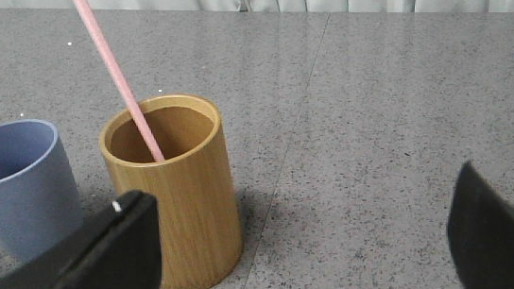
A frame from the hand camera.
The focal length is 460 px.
Operator: Would moving the gripper 8 centimeters in its pointing direction leave it still before the cup @ x=191, y=184?
Robot: yes
Operator: left/right distance from the fingertips to the cup @ x=191, y=184
Robot: left: 7.0 centimeters
